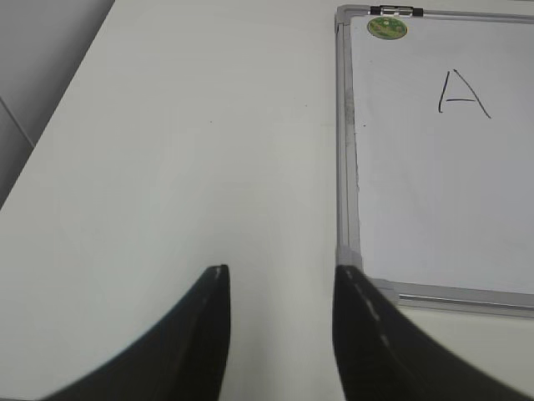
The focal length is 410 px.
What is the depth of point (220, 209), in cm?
41.0
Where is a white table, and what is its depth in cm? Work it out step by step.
Pixel: (167, 150)
Edge pixels: (7, 200), (335, 200)
Apparent size = 335 - 7 = 328 px
Physical size ≈ 33.0 cm
Depth = focal length * physical size / apparent size = 410 * 33.0 / 328 = 41.2 cm
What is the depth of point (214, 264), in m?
0.37
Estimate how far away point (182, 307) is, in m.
0.09
